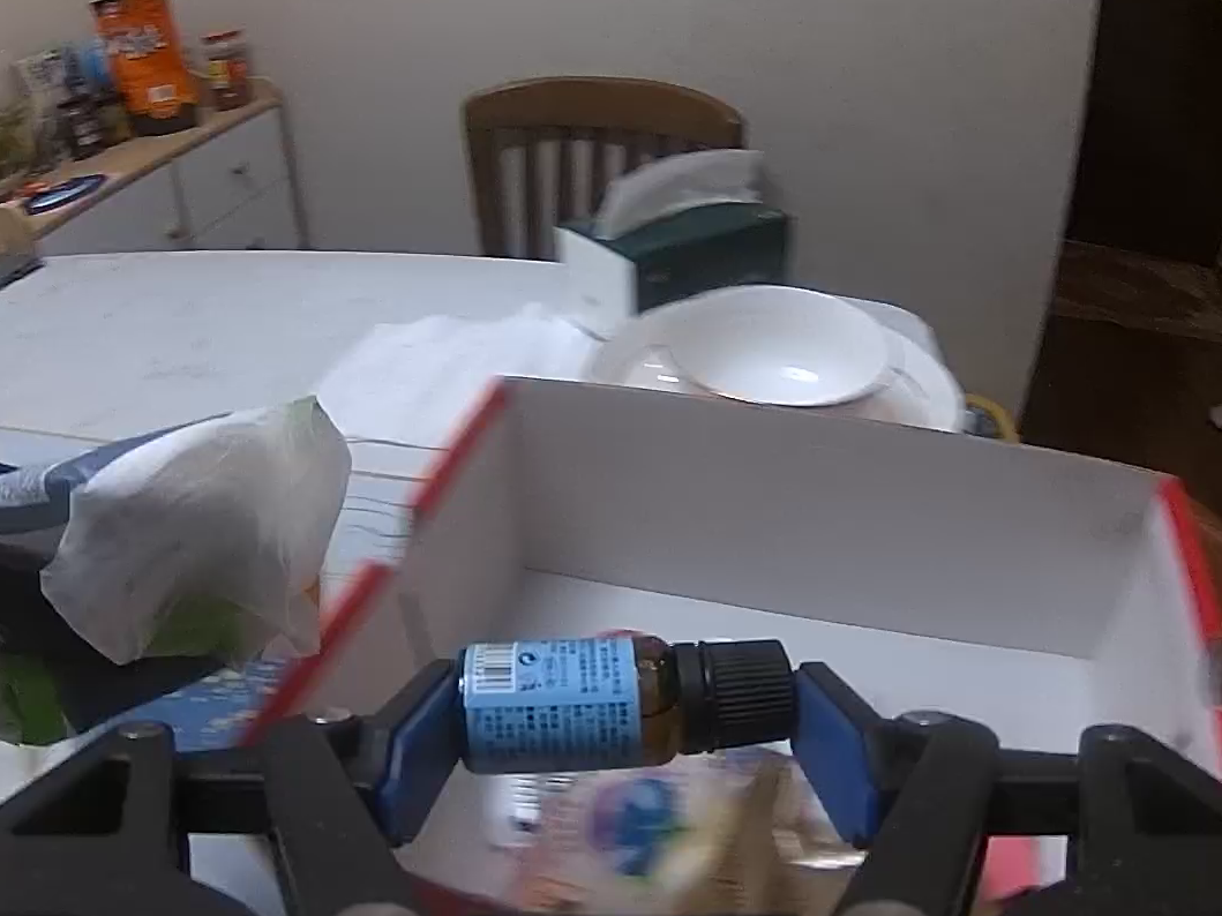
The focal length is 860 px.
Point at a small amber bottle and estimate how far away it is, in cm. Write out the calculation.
Pixel: (559, 701)
Edge pixels: (462, 710), (794, 692)
Size in the image = √((794 - 462)² + (710 - 692)²) = 332 px
Real size ≈ 5.5 cm
Distance from the camera = focal length · real size / size in the image = 860 · 5.5 / 332 = 14.2 cm
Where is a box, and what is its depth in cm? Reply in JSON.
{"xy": [1013, 587], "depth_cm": 34.3}
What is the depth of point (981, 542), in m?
0.335
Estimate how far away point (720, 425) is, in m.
0.338
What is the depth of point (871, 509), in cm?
34.1
